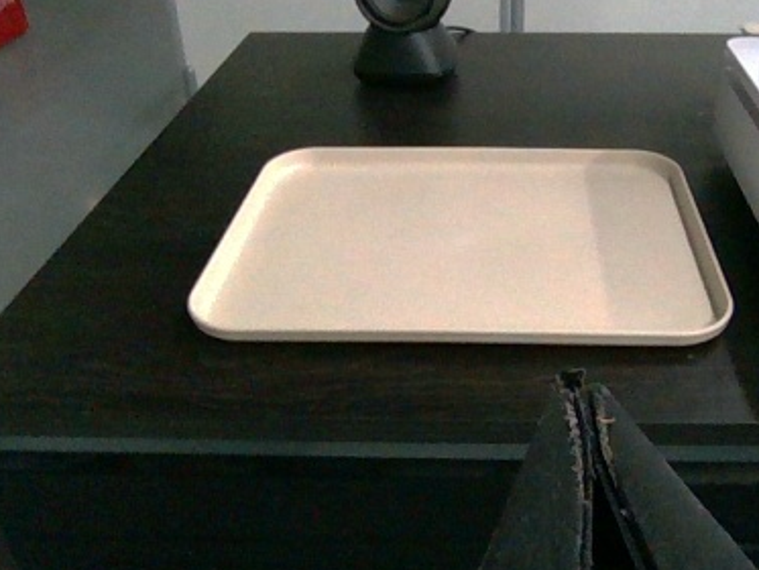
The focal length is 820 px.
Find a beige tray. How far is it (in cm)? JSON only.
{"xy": [351, 243], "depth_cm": 52.7}
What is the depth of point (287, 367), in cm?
42.6
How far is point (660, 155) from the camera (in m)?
0.604
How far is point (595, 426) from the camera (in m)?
0.088
